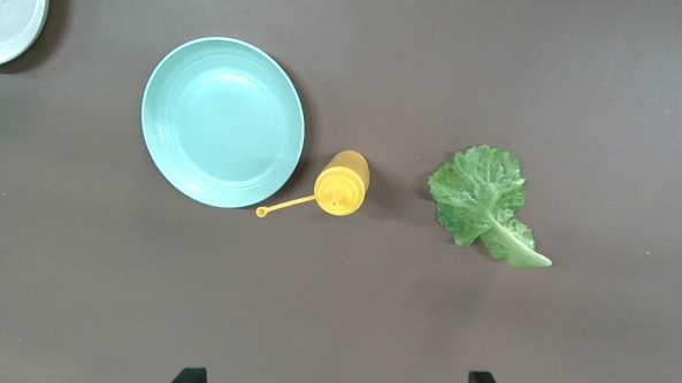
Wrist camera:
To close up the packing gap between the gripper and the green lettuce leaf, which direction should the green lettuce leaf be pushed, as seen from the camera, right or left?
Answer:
Left.
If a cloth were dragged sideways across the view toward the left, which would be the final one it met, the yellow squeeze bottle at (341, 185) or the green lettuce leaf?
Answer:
The yellow squeeze bottle.
